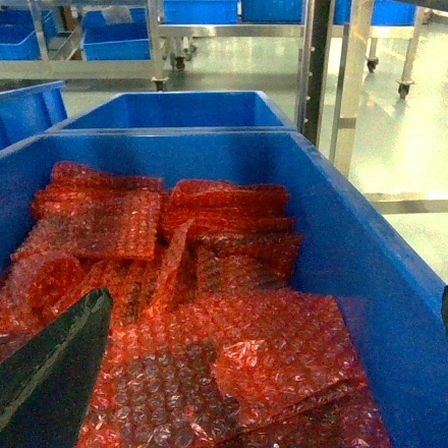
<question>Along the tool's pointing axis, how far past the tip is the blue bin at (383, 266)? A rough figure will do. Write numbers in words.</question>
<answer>four inches</answer>
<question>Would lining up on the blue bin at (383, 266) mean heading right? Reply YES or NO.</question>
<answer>YES</answer>
